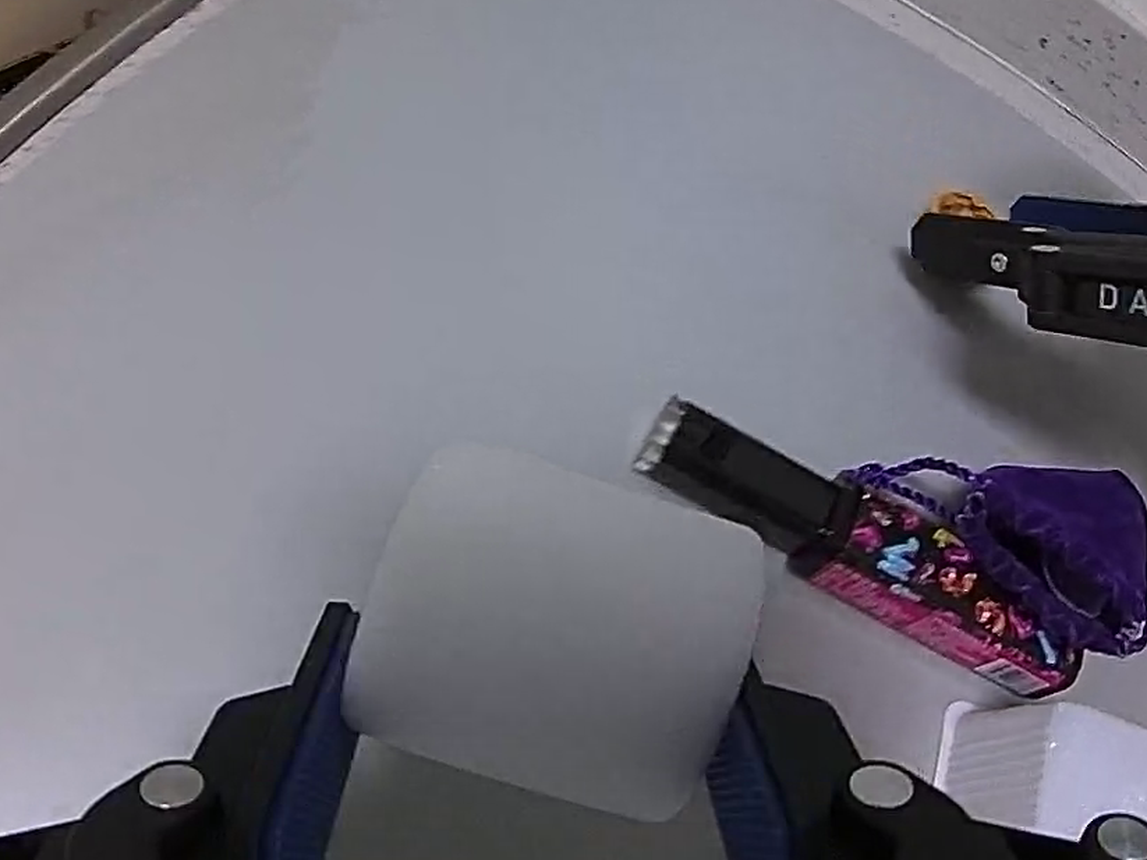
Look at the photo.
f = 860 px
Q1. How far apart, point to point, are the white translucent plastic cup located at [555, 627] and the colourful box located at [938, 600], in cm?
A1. It comes to 12.5 cm.

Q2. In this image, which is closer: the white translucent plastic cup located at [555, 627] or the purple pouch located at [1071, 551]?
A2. The white translucent plastic cup sits closer.

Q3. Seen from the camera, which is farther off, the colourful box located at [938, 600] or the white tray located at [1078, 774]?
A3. The colourful box is farther.

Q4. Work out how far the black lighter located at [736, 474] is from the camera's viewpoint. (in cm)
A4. Maybe 18.7 cm.

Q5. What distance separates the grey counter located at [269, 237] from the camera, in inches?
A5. It's about 8.5 in away.

